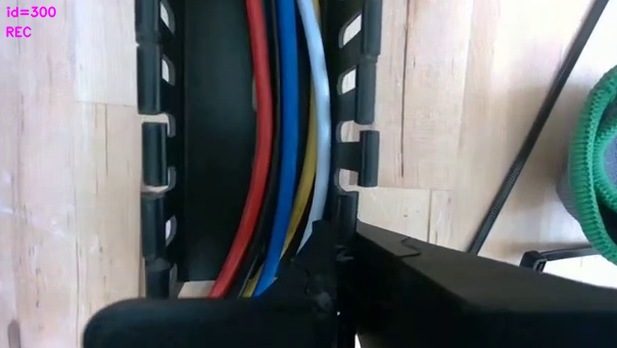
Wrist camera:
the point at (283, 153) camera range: 0.103 m
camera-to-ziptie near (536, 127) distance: 0.136 m
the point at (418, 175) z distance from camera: 0.127 m
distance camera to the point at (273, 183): 0.107 m
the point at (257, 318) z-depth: 0.033 m
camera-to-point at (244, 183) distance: 0.109 m
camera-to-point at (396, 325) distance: 0.062 m
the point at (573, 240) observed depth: 0.147 m
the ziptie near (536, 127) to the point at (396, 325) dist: 0.117 m
